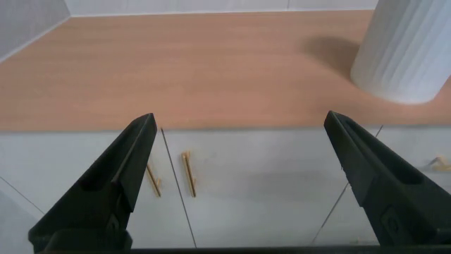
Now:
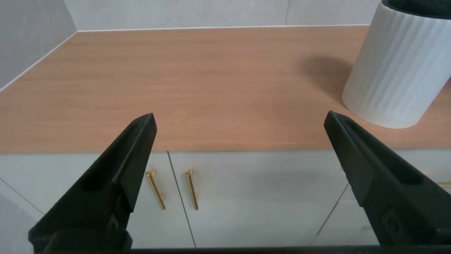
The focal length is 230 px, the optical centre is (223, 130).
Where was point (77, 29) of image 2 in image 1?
[70, 14]
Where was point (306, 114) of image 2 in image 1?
[313, 91]
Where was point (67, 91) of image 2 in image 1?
[56, 70]
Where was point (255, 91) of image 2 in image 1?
[257, 69]
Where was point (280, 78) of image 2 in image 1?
[283, 57]
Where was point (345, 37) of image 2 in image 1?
[350, 20]
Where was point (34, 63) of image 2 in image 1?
[24, 45]
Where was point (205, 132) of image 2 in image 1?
[203, 109]
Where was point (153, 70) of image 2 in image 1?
[149, 50]
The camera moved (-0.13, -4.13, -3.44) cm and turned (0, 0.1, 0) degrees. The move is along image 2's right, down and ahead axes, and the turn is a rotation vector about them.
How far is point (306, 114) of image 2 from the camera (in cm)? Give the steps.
Match in image 1: (313, 91)
Lens distortion: small
Corrected for the turn = (313, 91) rotated by (0, -0.1, 0) degrees = (313, 91)
Disparity in y = 91 − 114 = -23 px
Pixels from centre = 91 − 130 = -39 px
Depth = (focal length × move down − pixels from centre × move ahead) / disparity = (230 × (-4.13) − (-39) × (-3.44)) / (-23) = (-949.9 − 134.16) / (-23) = -1084.06 / (-23) = 47.1 cm
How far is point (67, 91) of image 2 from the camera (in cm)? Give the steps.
Match in image 1: (56, 70)
Lens distortion: small
Corrected for the turn = (56, 70) rotated by (0, -0.1, 0) degrees = (55, 70)
Disparity in y = 70 − 91 = -21 px
Pixels from centre = 70 − 130 = -60 px
Depth = (focal length × move down − pixels from centre × move ahead) / disparity = (230 × (-4.13) − (-60) × (-3.44)) / (-21) = (-949.9 − 206.4) / (-21) = -1156.3 / (-21) = 55.1 cm
